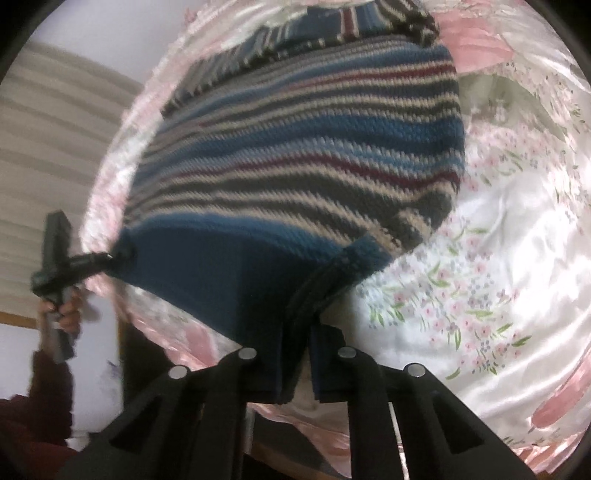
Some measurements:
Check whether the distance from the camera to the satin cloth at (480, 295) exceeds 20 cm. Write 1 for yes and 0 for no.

0

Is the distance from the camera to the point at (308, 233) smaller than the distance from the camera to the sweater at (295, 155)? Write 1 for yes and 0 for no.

1

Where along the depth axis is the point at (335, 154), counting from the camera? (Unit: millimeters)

Approx. 159 mm.

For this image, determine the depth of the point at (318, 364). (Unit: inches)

Approx. 3.0 in.

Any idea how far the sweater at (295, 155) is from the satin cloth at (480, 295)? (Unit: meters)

Approx. 0.173 m.

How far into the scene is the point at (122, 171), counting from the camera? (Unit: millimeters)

Approx. 439 mm.

